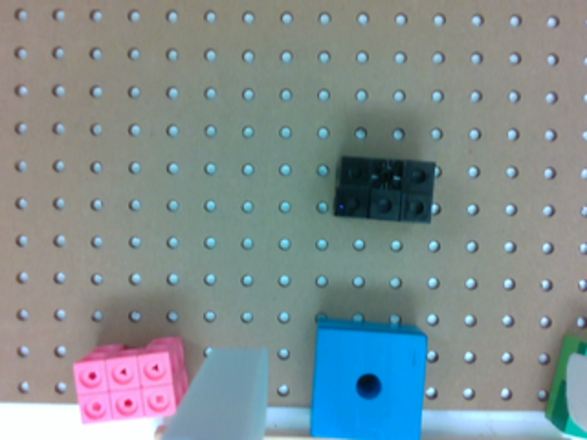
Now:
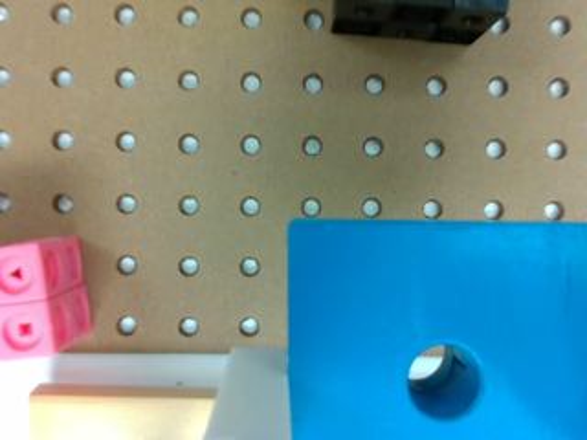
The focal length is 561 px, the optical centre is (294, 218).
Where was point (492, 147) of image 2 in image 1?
[431, 281]
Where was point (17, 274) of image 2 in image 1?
[155, 367]
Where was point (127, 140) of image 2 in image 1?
[210, 277]
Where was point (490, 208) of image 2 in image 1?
[431, 317]
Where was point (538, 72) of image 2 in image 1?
[459, 237]
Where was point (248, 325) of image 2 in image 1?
[282, 389]
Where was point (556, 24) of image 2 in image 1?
[471, 207]
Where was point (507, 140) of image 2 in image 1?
[440, 278]
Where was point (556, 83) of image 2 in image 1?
[471, 243]
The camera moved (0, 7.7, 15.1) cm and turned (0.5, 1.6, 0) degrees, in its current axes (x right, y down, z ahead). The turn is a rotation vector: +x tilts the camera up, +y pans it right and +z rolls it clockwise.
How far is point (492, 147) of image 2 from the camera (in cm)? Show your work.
Same point in image 1: (431, 281)
Lens distortion: small
Corrected for the turn = (431, 281) rotated by (-0.5, -1.6, 0) degrees = (415, 286)
Shift in y = 286 − 147 = 139 px
Pixels from centre = 286 − 218 = 68 px
Depth = (focal length × move down − pixels from centre × move ahead) ÷ shift = (561 × 7.7 − 68 × 15.1) ÷ 139 = (4319.7 − 1026.8) ÷ 139 = 3292.9 ÷ 139 = 23.7 cm
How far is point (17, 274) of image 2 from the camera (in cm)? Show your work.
Same point in image 1: (155, 367)
Lens distortion: small
Corrected for the turn = (155, 367) rotated by (-0.5, -1.6, 0) degrees = (138, 373)
Shift in x = 138 − 17 = 121 px
Pixels from centre = 138 − 294 = -156 px
Depth = (focal length × move right − pixels from centre × move ahead) ÷ shift = (561 × 0 − (-156) × 15.1) ÷ 121 = (0 − (-2355.6)) ÷ 121 = 2355.6 ÷ 121 = 19.5 cm
